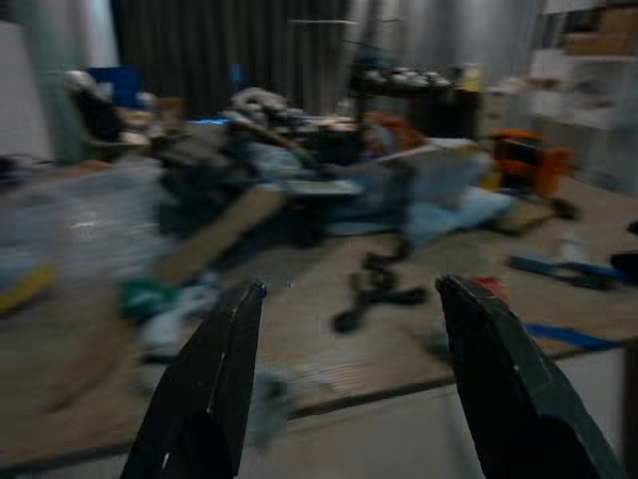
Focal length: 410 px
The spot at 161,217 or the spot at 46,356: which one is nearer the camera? Should be the spot at 46,356.
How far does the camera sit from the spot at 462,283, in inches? 4.0 inches.
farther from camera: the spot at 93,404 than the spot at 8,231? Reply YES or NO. NO.
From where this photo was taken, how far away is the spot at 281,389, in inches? Maybe 10.5 inches.
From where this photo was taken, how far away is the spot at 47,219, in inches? I'd estimate 15.2 inches.
